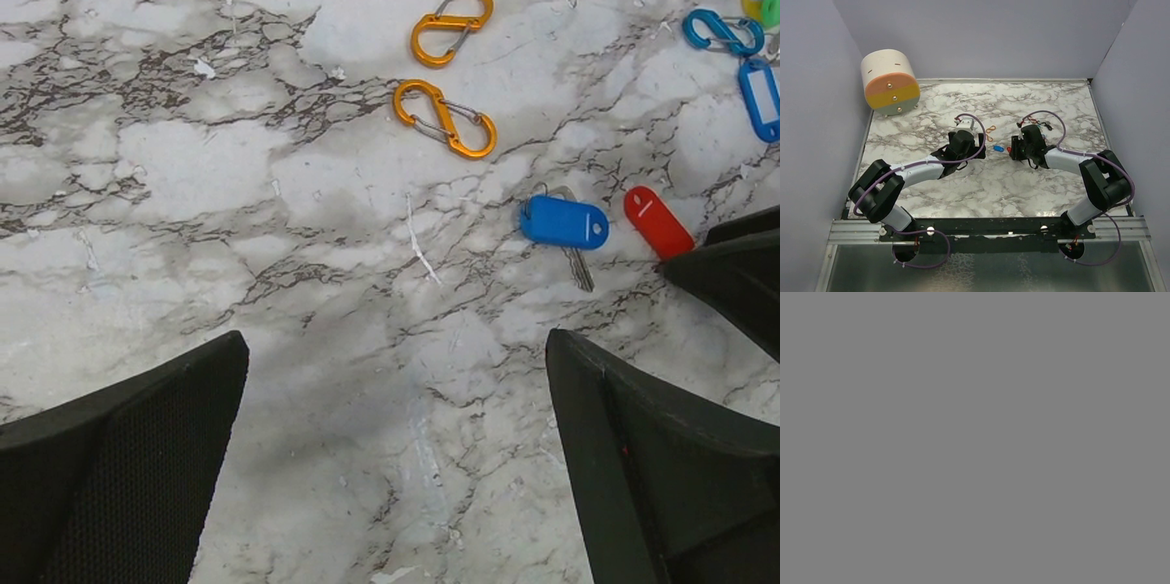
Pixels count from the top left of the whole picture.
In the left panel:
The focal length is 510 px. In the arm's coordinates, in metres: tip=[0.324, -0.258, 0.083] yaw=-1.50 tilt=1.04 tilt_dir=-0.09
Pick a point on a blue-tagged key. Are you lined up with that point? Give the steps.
Blue-tagged key: pixel (563, 220)
Going straight down, the gripper lands at: (360, 346)
Error right in the picture: about 0.093 m
Error up in the picture: about 0.058 m
Picture right, in the arm's axes = (cos(yaw), sin(yaw)) = (cos(-1.50), sin(-1.50)) = (0.071, -0.997)
Picture up, in the arm's axes = (-sin(yaw), cos(yaw)) = (0.997, 0.071)
Move = error right * picture right + error up * picture up = 0.093 * (0.071, -0.997) + 0.058 * (0.997, 0.071) = (0.064, -0.089) m
Goal = tip + move = (0.324, -0.258) + (0.064, -0.089) = (0.388, -0.347) m
Length of the move = sqrt(0.064^2 + (-0.089)^2) = 0.110 m
Lined up (within 0.02 m)? 0.110 >= 0.02, so no
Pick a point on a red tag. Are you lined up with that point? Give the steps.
Red tag: pixel (658, 220)
Going straight down, the gripper lands at: (360, 346)
Error right in the picture: about 0.148 m
Error up in the picture: about 0.062 m
Picture right, in the arm's axes = (cos(yaw), sin(yaw)) = (cos(-1.50), sin(-1.50)) = (0.071, -0.997)
Picture up, in the arm's axes = (-sin(yaw), cos(yaw)) = (0.997, 0.071)
Move = error right * picture right + error up * picture up = 0.148 * (0.071, -0.997) + 0.062 * (0.997, 0.071) = (0.072, -0.143) m
Goal = tip + move = (0.324, -0.258) + (0.072, -0.143) = (0.396, -0.401) m
Length of the move = sqrt(0.072^2 + (-0.143)^2) = 0.160 m
Lined up (within 0.02 m)? 0.160 >= 0.02, so no
